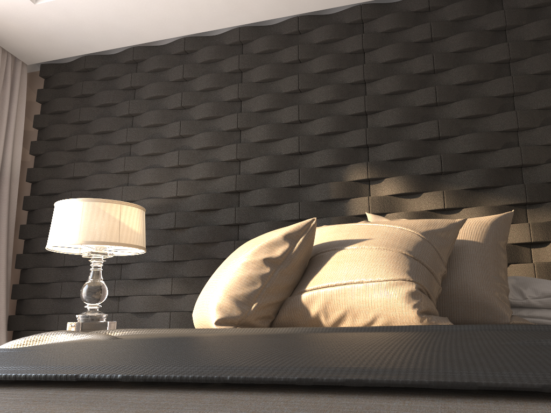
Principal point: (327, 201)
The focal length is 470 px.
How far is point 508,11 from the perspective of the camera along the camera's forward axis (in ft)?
8.55

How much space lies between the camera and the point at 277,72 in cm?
292

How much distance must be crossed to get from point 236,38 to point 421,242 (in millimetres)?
2100

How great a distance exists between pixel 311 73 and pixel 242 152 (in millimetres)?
640

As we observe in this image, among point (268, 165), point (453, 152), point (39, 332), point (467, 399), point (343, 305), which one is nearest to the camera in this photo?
point (467, 399)

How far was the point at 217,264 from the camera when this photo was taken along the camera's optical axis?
2.77 meters

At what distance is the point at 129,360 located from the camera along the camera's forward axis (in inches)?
28.5

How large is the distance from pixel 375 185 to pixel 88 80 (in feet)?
7.20

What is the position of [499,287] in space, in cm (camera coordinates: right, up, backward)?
(61, -31, -169)

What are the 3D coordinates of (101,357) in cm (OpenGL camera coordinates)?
(-37, -25, -77)

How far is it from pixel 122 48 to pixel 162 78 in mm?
512

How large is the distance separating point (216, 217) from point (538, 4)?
218cm

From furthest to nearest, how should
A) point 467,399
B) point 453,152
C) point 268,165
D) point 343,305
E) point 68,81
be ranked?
point 68,81 → point 268,165 → point 453,152 → point 343,305 → point 467,399

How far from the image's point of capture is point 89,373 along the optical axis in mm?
658

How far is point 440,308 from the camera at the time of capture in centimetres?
167

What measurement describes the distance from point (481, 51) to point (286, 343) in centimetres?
227

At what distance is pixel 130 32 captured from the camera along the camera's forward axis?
3120 millimetres

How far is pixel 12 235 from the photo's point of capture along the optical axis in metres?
3.22

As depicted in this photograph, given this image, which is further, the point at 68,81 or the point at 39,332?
the point at 68,81

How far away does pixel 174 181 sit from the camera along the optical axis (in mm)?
2952

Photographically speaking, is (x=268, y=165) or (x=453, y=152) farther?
(x=268, y=165)

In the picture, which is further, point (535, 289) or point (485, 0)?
point (485, 0)

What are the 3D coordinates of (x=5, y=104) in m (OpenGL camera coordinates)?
(-2.22, 0.67, -3.27)
